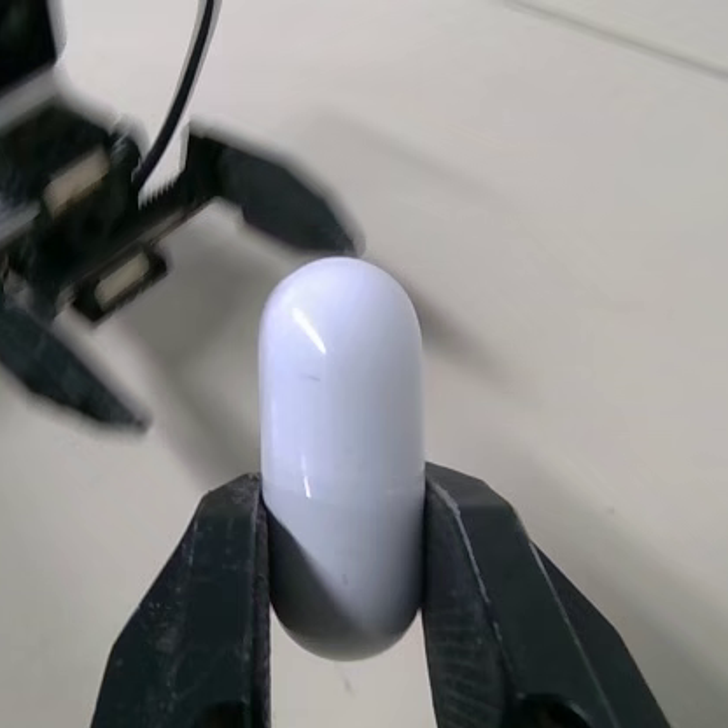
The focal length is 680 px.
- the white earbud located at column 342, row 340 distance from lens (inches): 3
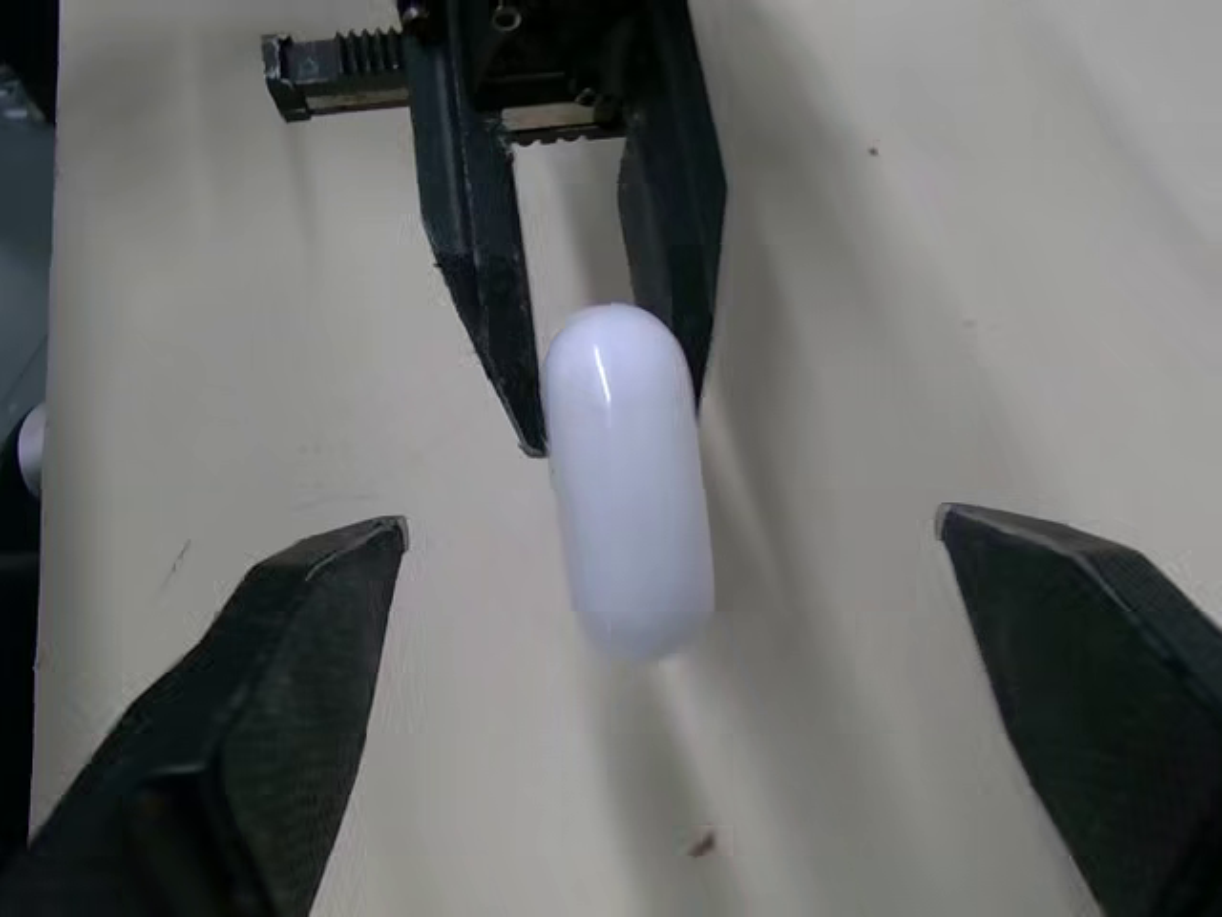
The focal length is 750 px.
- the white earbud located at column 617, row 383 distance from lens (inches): 4
